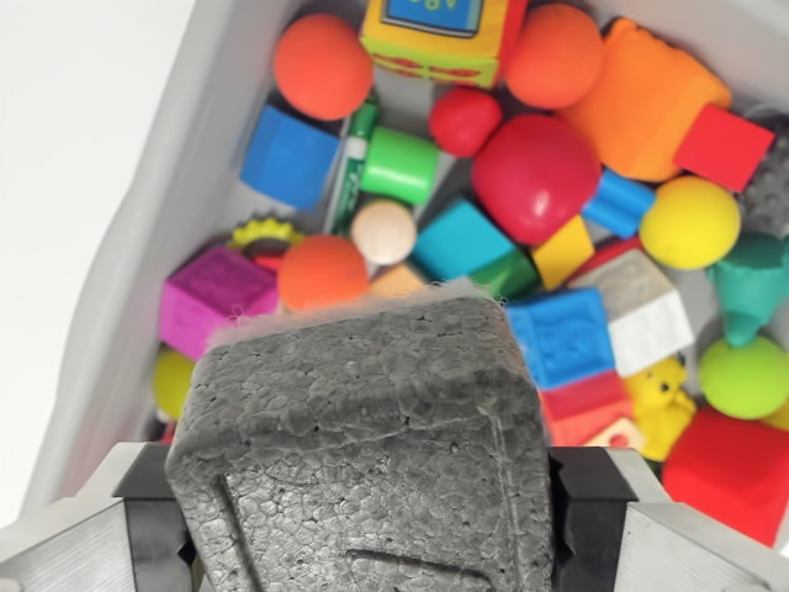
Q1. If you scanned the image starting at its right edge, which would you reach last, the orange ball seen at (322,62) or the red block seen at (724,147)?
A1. the orange ball

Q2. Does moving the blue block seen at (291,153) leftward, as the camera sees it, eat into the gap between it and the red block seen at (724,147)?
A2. no

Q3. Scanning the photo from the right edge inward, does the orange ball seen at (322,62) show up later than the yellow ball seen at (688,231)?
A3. yes

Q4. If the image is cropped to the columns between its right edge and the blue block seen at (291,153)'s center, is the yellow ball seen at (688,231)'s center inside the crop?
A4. yes

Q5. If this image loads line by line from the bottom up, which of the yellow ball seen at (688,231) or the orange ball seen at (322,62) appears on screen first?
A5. the yellow ball

